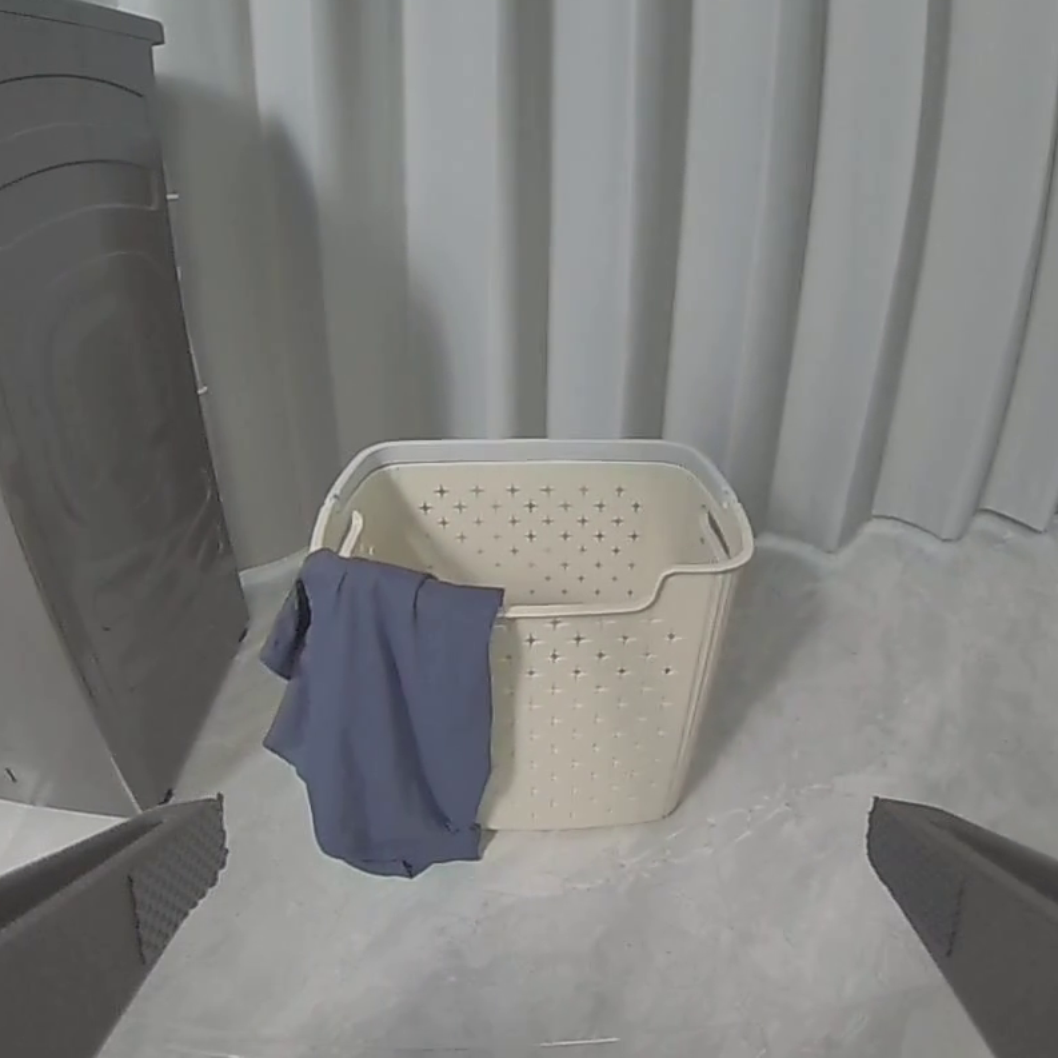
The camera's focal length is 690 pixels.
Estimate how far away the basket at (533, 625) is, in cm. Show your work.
Physical span ~ 42.2 cm
Edge pixels: (533, 440), (533, 829)
Apparent span = 829 - 440 = 389 px
Depth = focal length * physical span / apparent span = 690 * 42.2 / 389 = 74.9 cm
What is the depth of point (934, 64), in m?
0.844
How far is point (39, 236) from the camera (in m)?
0.510
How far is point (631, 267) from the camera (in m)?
0.941
